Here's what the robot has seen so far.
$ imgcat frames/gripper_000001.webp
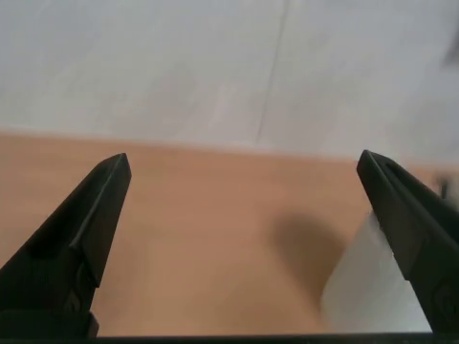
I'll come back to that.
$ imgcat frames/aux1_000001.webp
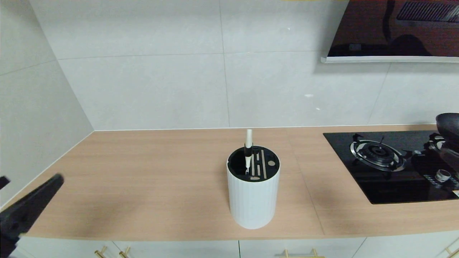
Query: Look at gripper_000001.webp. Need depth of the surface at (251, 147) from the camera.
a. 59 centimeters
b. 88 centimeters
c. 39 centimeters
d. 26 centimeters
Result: b
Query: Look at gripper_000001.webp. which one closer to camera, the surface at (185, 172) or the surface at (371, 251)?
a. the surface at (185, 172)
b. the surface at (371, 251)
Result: b
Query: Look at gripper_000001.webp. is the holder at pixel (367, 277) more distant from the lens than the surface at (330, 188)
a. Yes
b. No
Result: b
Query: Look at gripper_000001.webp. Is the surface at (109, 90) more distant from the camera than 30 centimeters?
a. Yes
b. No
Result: a
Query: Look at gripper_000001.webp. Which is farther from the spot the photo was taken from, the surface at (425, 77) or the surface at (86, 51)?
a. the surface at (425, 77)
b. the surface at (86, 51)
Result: a
